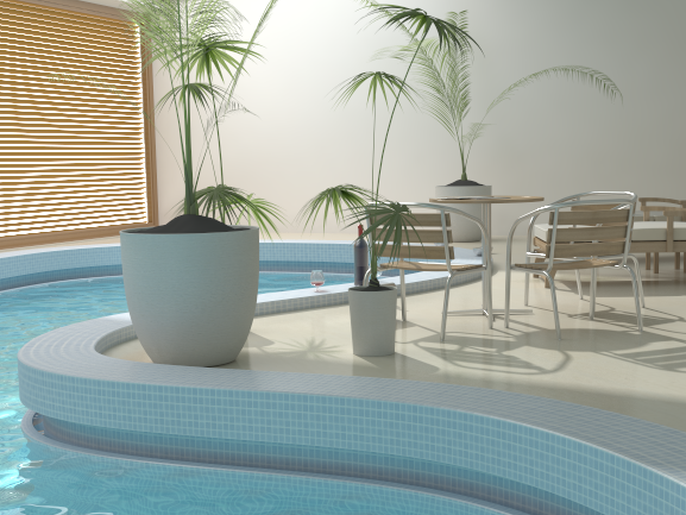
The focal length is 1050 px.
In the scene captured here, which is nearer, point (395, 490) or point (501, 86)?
point (395, 490)

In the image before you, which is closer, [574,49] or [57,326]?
[57,326]

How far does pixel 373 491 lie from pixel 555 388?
3.18 feet

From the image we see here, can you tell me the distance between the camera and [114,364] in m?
4.73

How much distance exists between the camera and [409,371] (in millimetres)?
4798

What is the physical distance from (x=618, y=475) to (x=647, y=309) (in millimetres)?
3611

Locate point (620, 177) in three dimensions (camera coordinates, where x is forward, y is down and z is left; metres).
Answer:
(12.36, -0.94, -3.28)

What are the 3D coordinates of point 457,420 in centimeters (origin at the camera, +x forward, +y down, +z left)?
(372, 58, -41)

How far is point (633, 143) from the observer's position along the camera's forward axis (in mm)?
12253

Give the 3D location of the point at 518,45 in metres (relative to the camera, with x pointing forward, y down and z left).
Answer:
(12.73, -2.56, -2.13)

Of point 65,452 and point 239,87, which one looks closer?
point 65,452

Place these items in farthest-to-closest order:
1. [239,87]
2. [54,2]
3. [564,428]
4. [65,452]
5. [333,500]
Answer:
[239,87], [54,2], [65,452], [333,500], [564,428]

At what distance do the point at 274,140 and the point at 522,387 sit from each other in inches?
401

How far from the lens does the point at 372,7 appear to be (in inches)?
530

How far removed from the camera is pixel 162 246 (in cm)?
481

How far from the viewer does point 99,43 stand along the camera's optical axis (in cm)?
1429

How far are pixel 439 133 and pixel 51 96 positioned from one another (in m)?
4.86

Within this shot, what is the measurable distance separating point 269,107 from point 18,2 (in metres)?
3.35

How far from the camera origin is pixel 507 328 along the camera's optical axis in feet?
19.4

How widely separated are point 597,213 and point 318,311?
2015 mm

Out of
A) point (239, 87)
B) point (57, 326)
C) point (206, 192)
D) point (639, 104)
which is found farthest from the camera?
point (239, 87)

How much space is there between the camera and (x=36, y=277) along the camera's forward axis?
1103 cm

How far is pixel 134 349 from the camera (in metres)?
5.57
